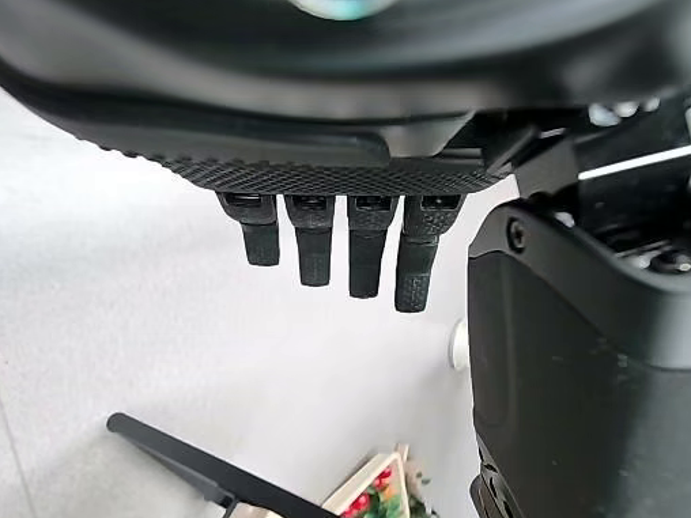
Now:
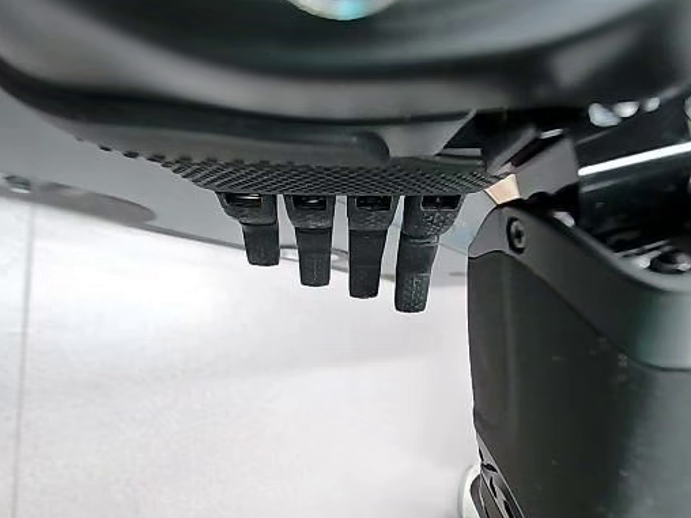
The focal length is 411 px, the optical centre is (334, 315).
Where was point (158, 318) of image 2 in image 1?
[101, 190]
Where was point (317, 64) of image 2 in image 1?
on the gripper
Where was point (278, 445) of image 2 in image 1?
[264, 315]
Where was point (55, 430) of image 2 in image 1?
[17, 317]
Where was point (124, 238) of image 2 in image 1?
hidden
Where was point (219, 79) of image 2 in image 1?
on the gripper
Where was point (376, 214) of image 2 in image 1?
on the gripper
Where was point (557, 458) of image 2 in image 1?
on the gripper
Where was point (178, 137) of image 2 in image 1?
on the gripper
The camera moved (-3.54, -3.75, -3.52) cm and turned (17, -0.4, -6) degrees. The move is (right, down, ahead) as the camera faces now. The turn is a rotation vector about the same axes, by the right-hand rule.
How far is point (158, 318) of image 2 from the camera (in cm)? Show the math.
In image 1: (101, 190)
Lens distortion: small
Without the rotation = (101, 190) rotated by (-17, 0.4, 6) degrees = (124, 294)
Shift in x = 124 − 158 = -34 px
Pixels from centre = 124 − 334 = -210 px
Depth = (focal length × move right − pixels from centre × move ahead) ÷ shift = (411 × (-3.54) − (-210) × (-3.52)) ÷ (-34) = (-1454.94 − 739.2) ÷ (-34) = -2194.14 ÷ (-34) = 64.5 cm
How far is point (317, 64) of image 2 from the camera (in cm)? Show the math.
In image 1: it moves with the camera, so can't triangulate
Depth ≈ 4.6 cm
